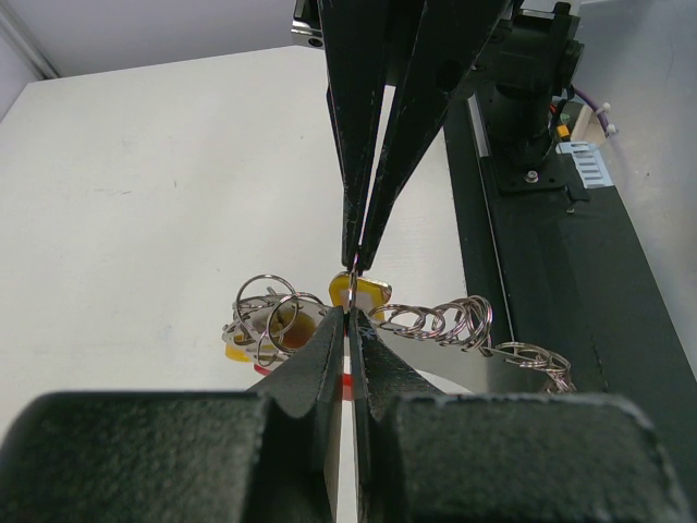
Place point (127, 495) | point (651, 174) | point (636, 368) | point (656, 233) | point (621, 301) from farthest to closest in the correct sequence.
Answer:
point (651, 174)
point (656, 233)
point (621, 301)
point (636, 368)
point (127, 495)

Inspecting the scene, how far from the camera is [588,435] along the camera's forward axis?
0.032 metres

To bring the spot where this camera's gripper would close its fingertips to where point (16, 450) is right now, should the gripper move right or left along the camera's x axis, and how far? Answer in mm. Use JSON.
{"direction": "left", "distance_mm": 23}

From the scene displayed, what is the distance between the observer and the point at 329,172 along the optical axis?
1.706ft

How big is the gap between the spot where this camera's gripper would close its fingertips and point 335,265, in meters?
0.296

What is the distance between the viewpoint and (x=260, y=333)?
17.7cm

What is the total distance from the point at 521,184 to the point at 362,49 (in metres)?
0.383

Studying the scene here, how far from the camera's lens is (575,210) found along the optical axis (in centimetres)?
43.2

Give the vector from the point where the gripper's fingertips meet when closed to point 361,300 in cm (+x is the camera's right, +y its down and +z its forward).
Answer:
(0.6, -0.4, 2.3)

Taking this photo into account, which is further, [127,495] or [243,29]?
[243,29]

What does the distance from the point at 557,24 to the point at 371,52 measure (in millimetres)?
336

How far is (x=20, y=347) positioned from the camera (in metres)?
0.447

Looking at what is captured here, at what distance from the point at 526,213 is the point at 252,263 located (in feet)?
0.964

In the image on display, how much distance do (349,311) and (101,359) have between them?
367 millimetres

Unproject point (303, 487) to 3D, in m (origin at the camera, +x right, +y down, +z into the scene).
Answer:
(-0.007, 0.032, 0.062)

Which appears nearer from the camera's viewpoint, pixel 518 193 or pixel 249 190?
pixel 518 193

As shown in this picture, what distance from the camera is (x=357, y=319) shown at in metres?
0.133

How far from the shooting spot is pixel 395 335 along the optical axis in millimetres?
173

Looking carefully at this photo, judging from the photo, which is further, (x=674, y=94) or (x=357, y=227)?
(x=674, y=94)

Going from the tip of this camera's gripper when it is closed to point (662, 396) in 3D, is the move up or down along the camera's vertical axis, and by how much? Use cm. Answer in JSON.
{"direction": "down", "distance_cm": 8.2}

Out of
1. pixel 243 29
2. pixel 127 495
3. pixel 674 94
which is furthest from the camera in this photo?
pixel 243 29

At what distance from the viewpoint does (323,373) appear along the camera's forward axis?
0.090 meters

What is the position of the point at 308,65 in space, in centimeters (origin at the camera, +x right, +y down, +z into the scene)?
(-6.5, -30.8, 64.8)

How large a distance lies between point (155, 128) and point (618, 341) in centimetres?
63.7

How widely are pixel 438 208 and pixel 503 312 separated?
0.448 feet

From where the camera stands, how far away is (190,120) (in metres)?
0.620

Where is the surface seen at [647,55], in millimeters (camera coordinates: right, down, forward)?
(379, -273, 541)
